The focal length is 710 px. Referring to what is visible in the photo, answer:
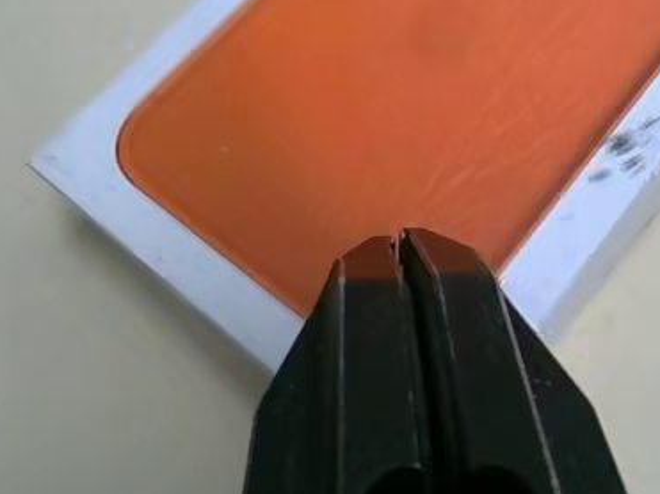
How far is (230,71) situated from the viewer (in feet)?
0.459

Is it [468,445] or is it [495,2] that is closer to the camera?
[468,445]

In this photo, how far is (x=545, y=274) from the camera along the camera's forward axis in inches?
4.37

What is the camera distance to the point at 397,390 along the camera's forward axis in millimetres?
63

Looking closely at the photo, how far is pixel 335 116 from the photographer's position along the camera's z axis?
0.421ft

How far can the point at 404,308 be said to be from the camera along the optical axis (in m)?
0.073

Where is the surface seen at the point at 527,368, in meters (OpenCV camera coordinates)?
(0.019, 0.012, 0.066)

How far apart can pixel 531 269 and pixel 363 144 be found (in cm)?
3.6

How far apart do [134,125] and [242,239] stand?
3.7cm

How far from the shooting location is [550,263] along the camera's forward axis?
0.112m

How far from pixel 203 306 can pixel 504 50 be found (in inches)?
2.86

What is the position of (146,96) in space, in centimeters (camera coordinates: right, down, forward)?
(-3.7, -3.0, 14.2)

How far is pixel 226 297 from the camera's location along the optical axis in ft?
0.389

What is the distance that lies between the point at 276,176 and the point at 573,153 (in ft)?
0.171

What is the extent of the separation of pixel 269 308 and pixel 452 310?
5.1 cm

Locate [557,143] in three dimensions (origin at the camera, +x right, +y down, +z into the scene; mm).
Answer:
(40, -18, 121)

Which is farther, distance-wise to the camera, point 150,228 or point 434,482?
point 150,228

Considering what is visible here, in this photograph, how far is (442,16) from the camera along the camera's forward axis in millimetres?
137

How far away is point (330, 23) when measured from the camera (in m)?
0.140

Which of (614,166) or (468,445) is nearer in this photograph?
(468,445)
